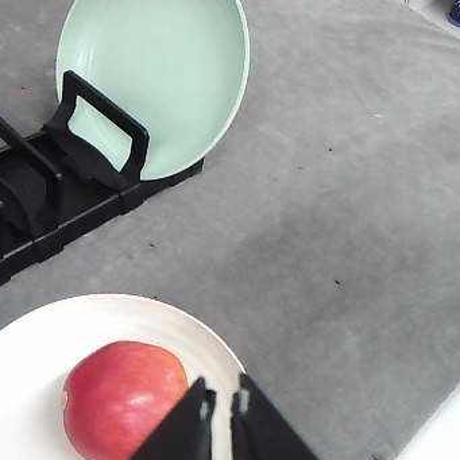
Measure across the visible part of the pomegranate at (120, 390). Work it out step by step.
Actual size ~ 7.8 cm
Edge pixels: (73, 446), (158, 346)
Apparent size = sqrt((158 - 73)**2 + (446 - 346)**2) = 131 px
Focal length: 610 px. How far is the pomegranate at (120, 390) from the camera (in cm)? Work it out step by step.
Depth = focal length * actual size / apparent size = 610 * 7.8 / 131 = 36.3 cm
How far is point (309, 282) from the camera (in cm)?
54.3
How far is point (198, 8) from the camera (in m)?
0.544
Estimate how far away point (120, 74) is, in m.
0.585
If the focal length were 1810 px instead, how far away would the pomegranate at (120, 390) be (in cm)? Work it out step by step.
Depth = focal length * actual size / apparent size = 1810 * 7.8 / 131 = 107.8 cm
